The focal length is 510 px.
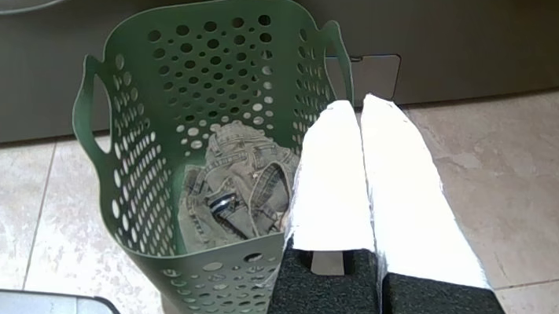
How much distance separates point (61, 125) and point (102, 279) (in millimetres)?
306

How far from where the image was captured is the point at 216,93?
2.722ft

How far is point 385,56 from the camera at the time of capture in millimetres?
879

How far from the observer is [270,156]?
828mm

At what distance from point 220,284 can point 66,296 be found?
148 mm

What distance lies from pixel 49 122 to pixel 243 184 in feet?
1.261

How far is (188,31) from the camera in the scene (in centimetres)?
74.0

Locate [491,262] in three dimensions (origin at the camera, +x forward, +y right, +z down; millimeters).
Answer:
(792, 339, 169)

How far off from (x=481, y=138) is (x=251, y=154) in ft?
1.476

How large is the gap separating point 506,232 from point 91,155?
0.654 m

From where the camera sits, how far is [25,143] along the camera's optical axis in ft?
3.182

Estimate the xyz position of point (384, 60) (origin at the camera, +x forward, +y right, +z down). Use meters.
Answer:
(0.886, 0.187, -0.173)

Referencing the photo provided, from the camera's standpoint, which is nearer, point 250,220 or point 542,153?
point 250,220

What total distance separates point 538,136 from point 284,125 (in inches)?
19.62

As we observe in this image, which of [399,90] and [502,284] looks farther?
[399,90]

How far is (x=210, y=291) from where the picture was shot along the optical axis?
21.96 inches

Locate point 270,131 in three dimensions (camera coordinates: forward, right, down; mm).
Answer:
(900, -14, -46)

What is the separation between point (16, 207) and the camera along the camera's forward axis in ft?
2.899

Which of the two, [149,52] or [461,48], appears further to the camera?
[461,48]

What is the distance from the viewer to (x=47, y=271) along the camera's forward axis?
0.808 meters

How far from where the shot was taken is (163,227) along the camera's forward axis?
2.497 ft
